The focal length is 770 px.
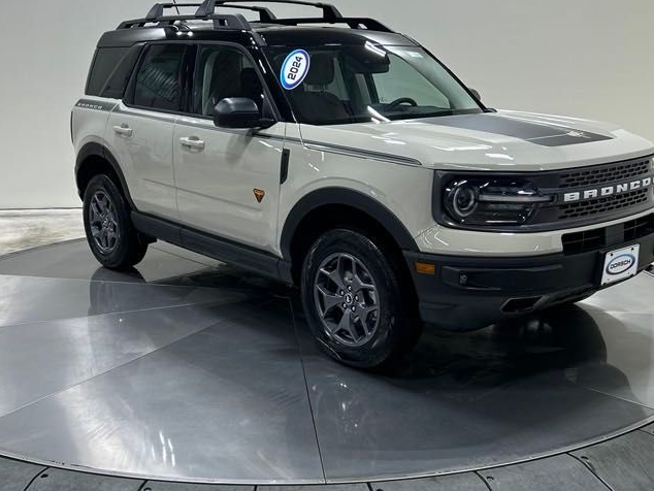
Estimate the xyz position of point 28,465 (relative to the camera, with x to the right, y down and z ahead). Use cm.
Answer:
(-122, 90, 303)

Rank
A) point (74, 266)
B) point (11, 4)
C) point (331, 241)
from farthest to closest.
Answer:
point (11, 4) > point (74, 266) > point (331, 241)

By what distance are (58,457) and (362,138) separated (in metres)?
2.00

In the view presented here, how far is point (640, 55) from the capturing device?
28.3 ft

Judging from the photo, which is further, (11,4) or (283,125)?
(11,4)

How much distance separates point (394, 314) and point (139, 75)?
2.75m

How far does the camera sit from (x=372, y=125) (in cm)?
396

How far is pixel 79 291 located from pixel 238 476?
284cm

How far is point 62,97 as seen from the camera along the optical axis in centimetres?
847

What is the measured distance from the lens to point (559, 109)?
28.5 ft

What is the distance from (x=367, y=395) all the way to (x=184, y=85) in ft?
7.77

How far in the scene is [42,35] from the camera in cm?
829

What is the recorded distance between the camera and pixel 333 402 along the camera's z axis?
3.61m

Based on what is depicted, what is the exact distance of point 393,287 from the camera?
3633 millimetres

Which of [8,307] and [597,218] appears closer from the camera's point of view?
[597,218]

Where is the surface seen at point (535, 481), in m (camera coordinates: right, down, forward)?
(0.80, 0.91, 2.97)

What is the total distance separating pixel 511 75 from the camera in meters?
8.57

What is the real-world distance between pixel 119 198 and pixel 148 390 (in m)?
2.21

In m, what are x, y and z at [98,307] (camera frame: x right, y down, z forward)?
(-1.52, 0.41, 5.00)

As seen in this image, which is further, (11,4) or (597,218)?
(11,4)

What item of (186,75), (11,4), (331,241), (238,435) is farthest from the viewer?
(11,4)

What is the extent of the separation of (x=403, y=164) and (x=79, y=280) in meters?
3.14

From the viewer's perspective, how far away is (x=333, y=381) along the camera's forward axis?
3.84m
